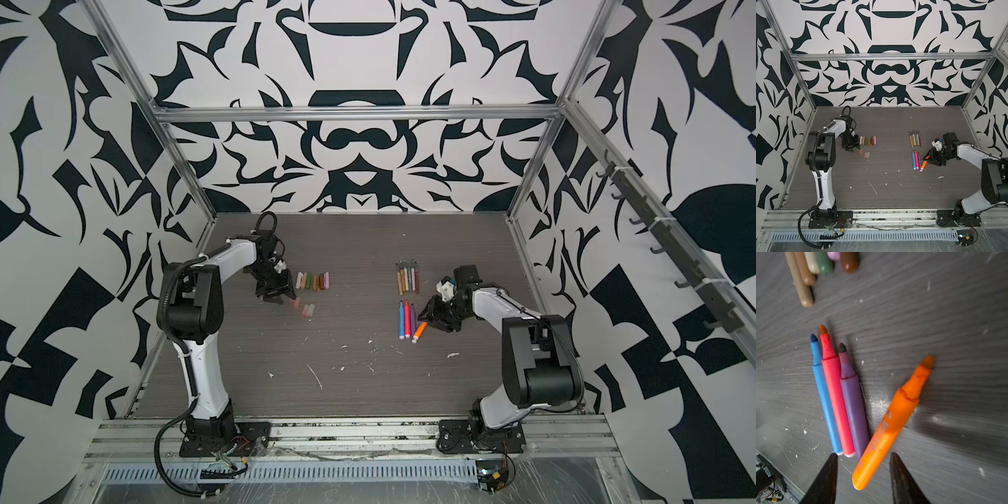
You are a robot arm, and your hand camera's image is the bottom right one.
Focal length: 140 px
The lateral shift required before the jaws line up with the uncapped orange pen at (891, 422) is 1.8 cm to the right.
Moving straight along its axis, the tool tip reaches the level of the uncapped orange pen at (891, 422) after 0.8 cm.
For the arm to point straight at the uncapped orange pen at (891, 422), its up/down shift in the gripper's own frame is 2.3 cm up.
